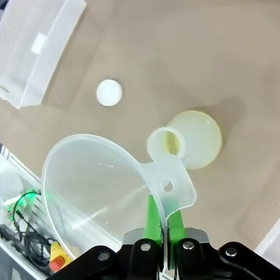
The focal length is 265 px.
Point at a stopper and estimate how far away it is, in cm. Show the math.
Pixel: (110, 93)
Opposite edges: (109, 79), (109, 106)
Apparent size = 106 - 79 = 27 px
Real size ~ 5.6 cm
Distance = focal length * real size / apparent size = 265 * 5.6 / 27 = 55.0 cm
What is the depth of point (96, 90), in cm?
54.5
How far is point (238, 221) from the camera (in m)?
0.46
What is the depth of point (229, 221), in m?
0.46
